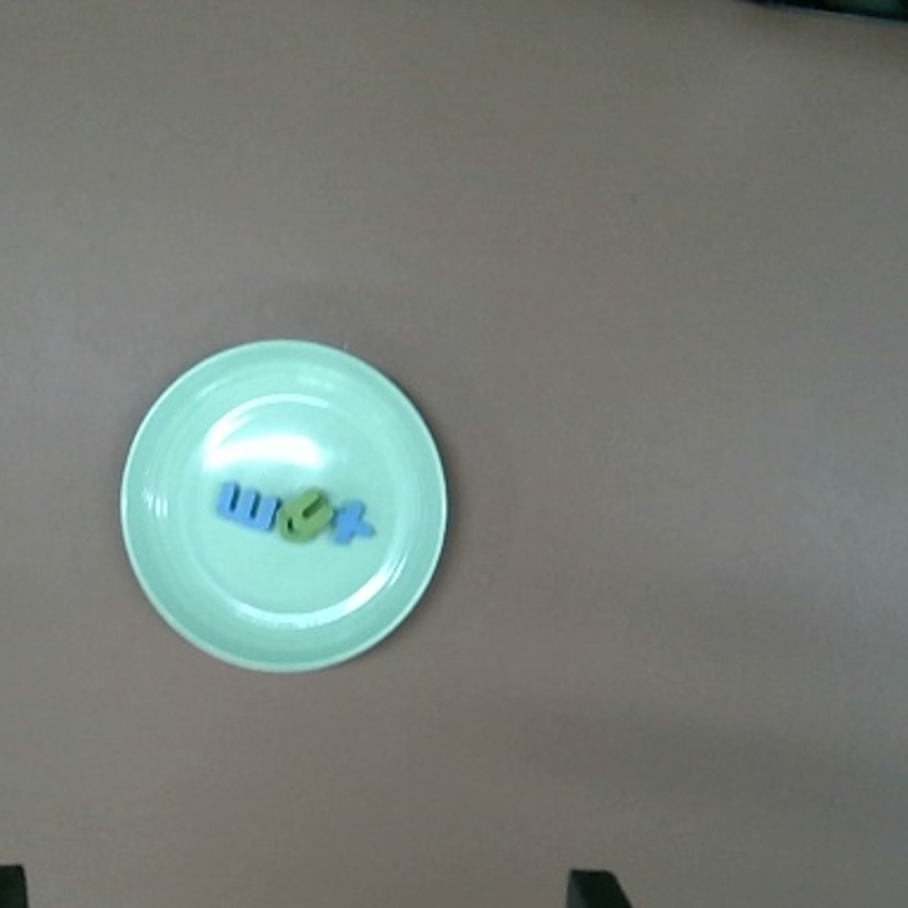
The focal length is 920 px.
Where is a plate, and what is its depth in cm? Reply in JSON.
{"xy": [286, 482], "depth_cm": 57.4}
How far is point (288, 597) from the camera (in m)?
0.581
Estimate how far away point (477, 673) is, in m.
0.580
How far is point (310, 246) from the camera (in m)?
0.563
